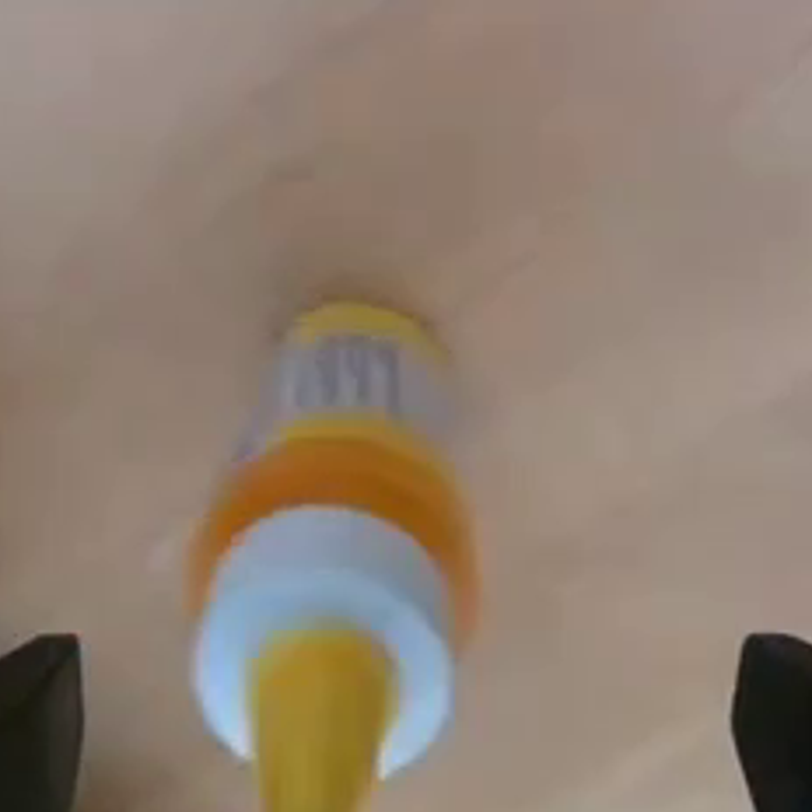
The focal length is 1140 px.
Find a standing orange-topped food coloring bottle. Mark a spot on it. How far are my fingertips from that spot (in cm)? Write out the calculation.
Where the fingertips would meet: at (374, 686), depth: about 11.0 cm
Standing orange-topped food coloring bottle: at (330, 586), depth: about 11.4 cm
Ahead = object depth - fingertip depth = 11.4 - 11.0 = 0.4 cm
Right of the fingertips: about -0.4 cm
Down from the fingertips: about -0.9 cm
Total distance = sqrt(ahead^2 + right^2 + down^2) = sqrt(0.4^2 + (-0.4)^2 + (-0.9)^2) = 1.1 cm
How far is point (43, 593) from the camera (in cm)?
22.4
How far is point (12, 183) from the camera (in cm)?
19.3
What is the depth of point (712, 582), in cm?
21.0
